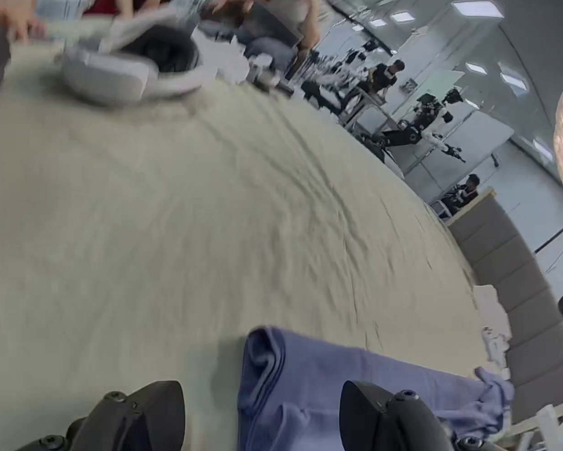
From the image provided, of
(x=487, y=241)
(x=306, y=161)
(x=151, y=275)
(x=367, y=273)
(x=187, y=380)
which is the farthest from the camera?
(x=487, y=241)

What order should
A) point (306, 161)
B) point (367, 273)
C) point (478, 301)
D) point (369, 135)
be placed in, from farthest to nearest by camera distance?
point (369, 135) → point (478, 301) → point (306, 161) → point (367, 273)

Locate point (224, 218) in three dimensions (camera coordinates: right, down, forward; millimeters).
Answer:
(-51, -7, 229)

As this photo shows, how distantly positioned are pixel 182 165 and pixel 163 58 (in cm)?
28.9

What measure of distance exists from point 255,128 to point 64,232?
13.79 inches

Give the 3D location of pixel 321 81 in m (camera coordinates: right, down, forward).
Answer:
(0.664, -2.368, 3.829)

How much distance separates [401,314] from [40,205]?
16.46 inches

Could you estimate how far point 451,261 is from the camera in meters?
0.850

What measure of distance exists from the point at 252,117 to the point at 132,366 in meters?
0.444

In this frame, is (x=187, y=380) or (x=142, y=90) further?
(x=142, y=90)

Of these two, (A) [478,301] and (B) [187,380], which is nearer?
(B) [187,380]

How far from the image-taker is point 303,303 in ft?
0.711

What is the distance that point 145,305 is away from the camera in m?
0.135

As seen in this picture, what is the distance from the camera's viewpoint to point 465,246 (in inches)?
46.99

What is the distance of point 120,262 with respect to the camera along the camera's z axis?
143 mm

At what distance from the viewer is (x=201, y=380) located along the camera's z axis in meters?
0.124

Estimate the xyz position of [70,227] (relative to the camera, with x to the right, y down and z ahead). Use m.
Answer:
(-0.139, -0.005, 0.134)

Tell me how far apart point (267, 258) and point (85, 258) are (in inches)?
5.81

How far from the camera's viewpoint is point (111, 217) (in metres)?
0.159

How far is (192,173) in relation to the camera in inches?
9.67

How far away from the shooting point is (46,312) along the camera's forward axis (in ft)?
0.306

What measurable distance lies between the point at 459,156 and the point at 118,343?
3249mm

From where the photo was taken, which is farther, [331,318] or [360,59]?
[360,59]
